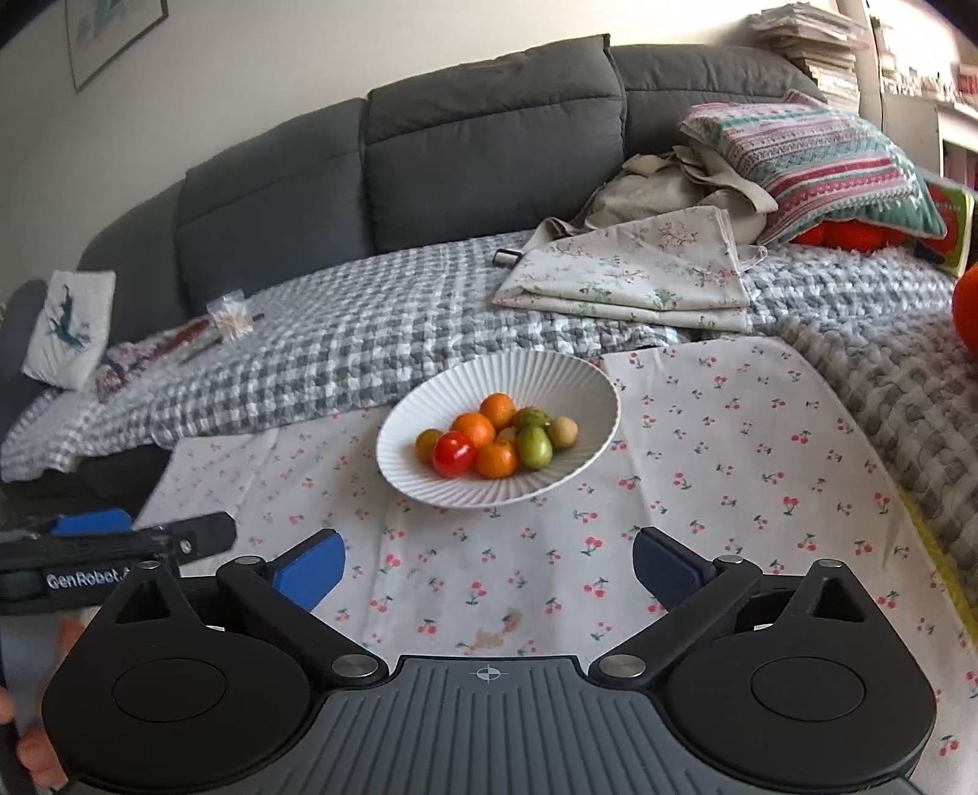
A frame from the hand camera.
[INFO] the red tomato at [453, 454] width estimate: 0.037 meters
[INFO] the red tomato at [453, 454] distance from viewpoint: 0.364 meters
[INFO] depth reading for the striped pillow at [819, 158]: 0.445 meters
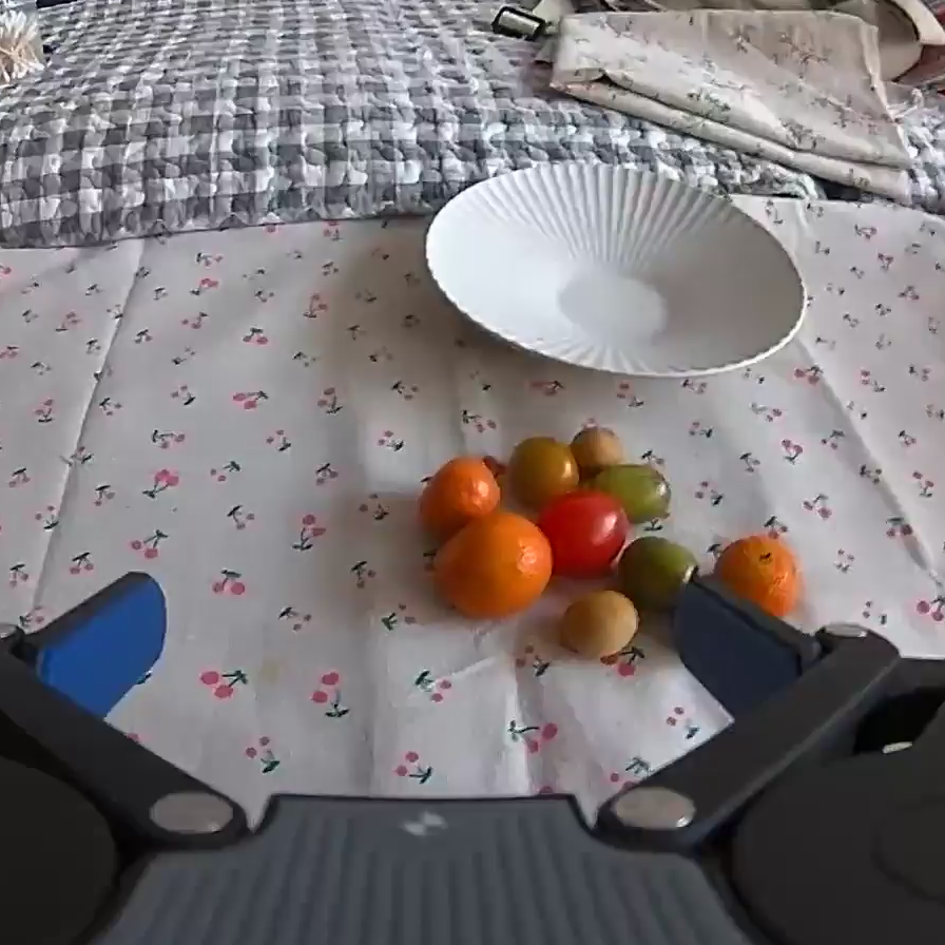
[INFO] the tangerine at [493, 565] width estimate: 0.044 meters
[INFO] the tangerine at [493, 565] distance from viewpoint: 0.286 meters
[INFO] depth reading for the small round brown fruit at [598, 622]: 0.279 meters
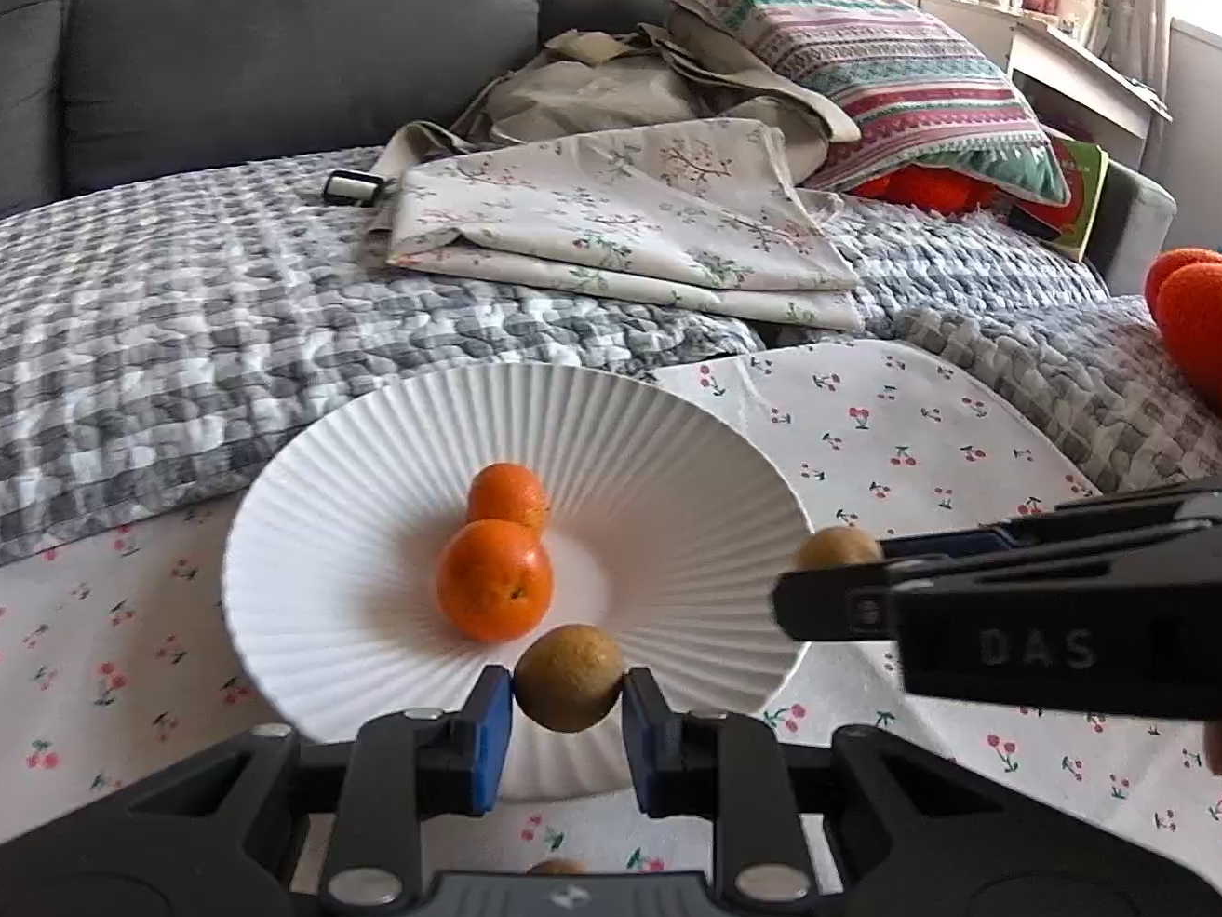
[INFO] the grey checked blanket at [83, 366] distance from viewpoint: 0.281 meters
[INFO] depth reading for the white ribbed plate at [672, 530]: 0.282 meters
